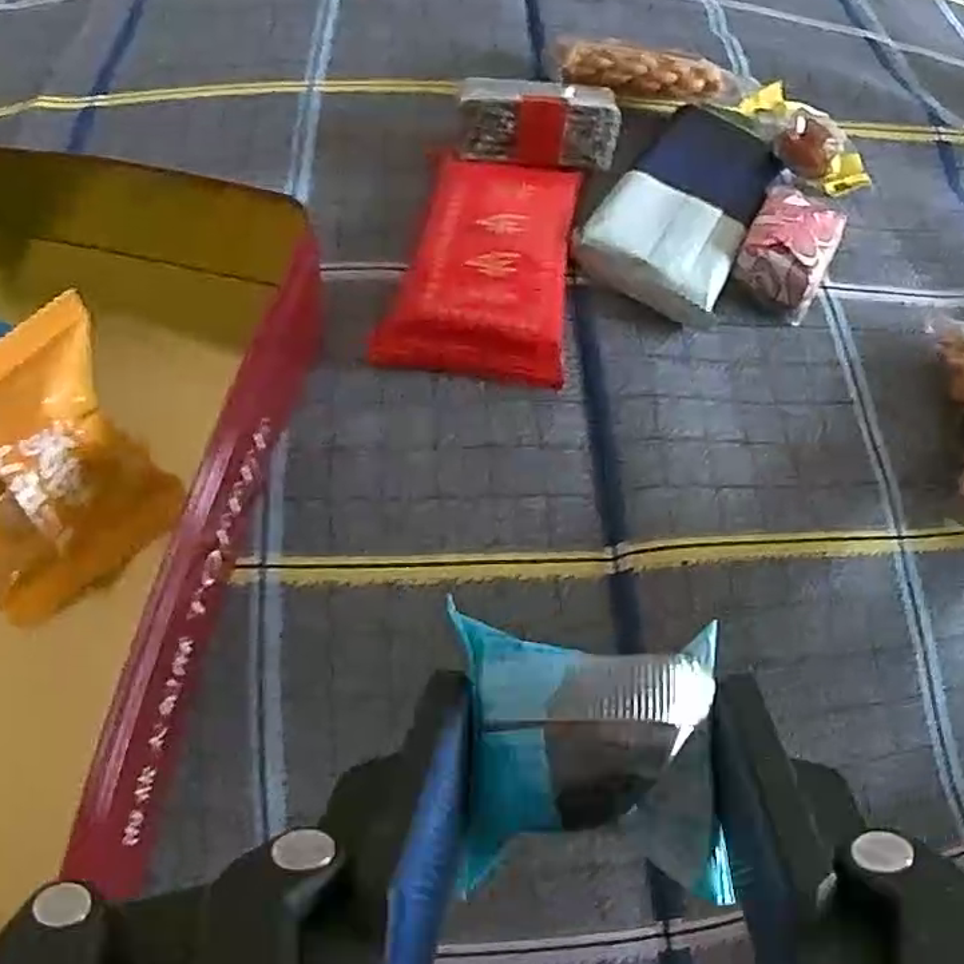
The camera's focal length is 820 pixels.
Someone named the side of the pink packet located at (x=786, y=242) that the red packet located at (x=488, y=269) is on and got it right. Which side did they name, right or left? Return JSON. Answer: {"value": "left"}
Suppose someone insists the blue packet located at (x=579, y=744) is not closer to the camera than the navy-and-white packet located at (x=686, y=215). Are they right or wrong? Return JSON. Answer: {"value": "wrong"}
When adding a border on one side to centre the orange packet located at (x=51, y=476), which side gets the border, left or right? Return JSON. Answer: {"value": "left"}
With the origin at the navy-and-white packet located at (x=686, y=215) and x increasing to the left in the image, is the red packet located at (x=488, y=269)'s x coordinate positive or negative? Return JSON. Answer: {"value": "positive"}
